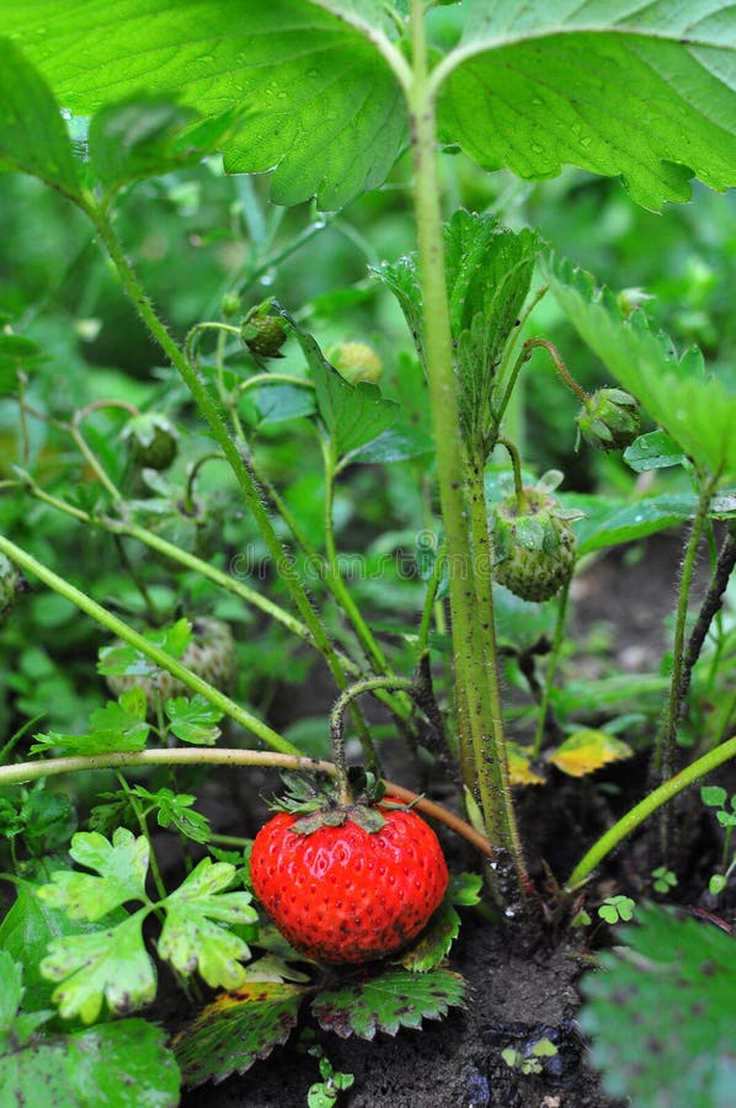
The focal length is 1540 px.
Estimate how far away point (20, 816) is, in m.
0.280
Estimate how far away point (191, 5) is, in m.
0.259
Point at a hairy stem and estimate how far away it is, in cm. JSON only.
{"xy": [678, 640], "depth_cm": 27.9}
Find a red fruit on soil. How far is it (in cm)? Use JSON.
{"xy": [350, 883], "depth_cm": 26.2}
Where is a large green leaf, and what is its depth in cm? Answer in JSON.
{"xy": [388, 1002], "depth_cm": 26.6}
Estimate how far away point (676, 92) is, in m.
0.264
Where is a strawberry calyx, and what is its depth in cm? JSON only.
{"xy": [330, 806], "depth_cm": 27.6}
